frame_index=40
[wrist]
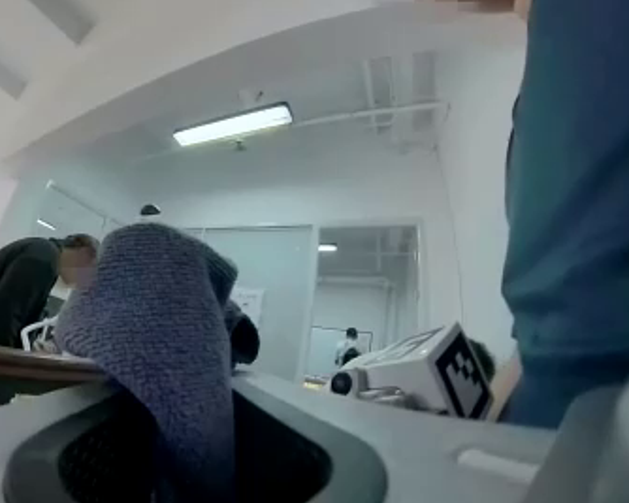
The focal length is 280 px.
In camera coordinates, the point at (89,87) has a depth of 1.2 meters.
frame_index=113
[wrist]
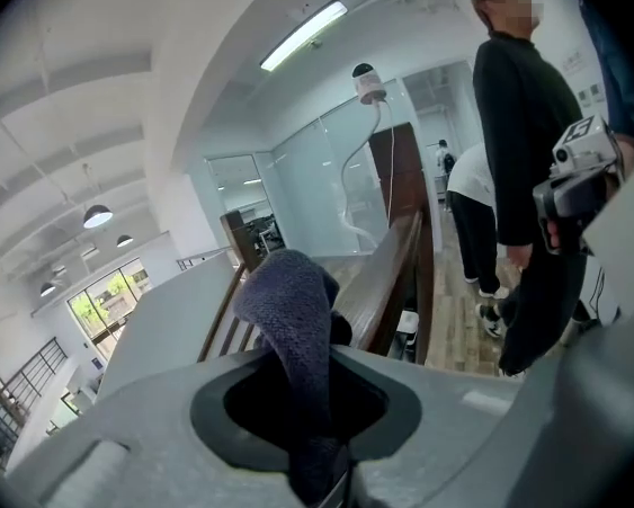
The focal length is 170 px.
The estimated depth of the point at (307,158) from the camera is 2.6 meters.
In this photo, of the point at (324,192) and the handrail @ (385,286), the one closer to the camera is the handrail @ (385,286).
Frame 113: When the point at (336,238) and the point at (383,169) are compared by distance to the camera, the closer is the point at (383,169).
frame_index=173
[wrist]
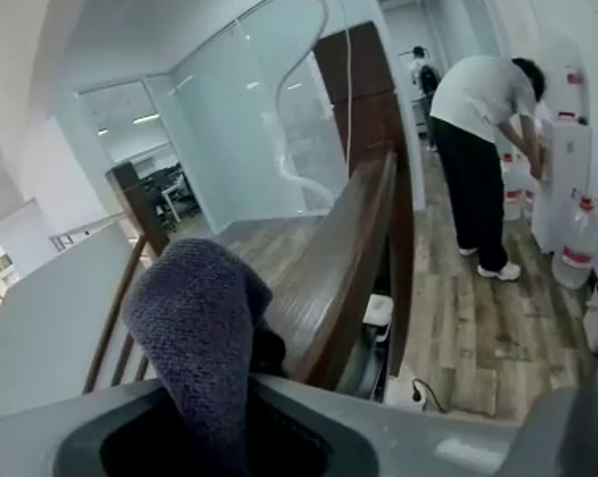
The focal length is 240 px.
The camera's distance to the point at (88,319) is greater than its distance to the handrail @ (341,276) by 0.8 meters.
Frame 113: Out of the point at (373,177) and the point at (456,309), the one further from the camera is the point at (373,177).
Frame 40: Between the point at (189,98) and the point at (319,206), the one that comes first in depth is the point at (189,98).
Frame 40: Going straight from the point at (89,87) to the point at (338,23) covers 1.5 meters.
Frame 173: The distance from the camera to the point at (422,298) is 1.5 meters.
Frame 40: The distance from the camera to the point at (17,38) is 1.5 meters.
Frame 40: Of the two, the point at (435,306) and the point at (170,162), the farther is the point at (170,162).
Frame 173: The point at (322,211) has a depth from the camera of 2.9 meters.
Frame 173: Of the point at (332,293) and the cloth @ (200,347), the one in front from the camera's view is the cloth @ (200,347).
